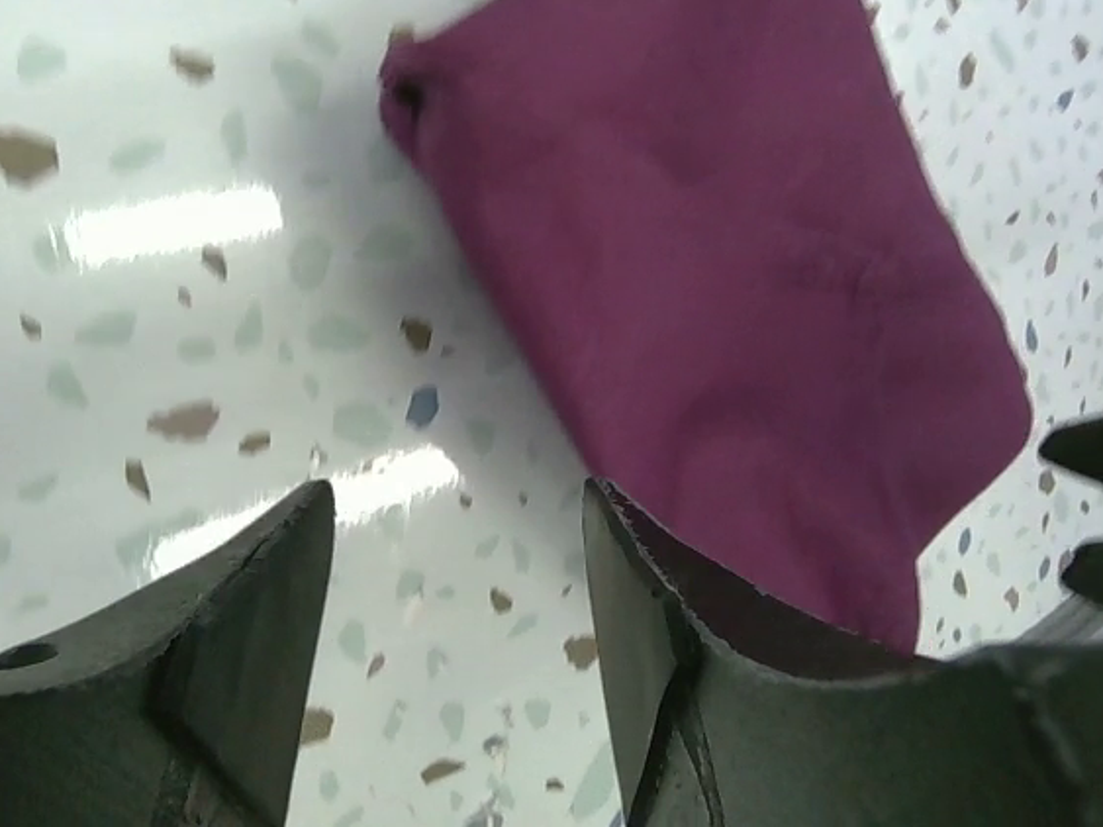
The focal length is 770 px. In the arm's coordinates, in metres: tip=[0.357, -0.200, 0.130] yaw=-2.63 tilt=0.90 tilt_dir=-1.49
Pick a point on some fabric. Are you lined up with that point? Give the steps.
Fabric: pixel (661, 145)
Going straight down, the gripper lands at: (302, 419)
Error right in the image ~ 0.095 m
Error up in the image ~ 0.088 m
Image right, in the arm's axes = (cos(yaw), sin(yaw)) = (cos(-2.63), sin(-2.63)) = (-0.872, -0.490)
Image up, in the arm's axes = (-sin(yaw), cos(yaw)) = (0.490, -0.872)
Move = error right * image right + error up * image up = 0.095 * (-0.872, -0.490) + 0.088 * (0.490, -0.872) = (-0.040, -0.123) m
Target = tip + move = (0.357, -0.200) + (-0.040, -0.123) = (0.317, -0.323) m
Distance to move = sqrt((-0.040)**2 + (-0.123)**2) = 0.129 m
Lined up (within 0.02 m)? 0.129 >= 0.02, so no
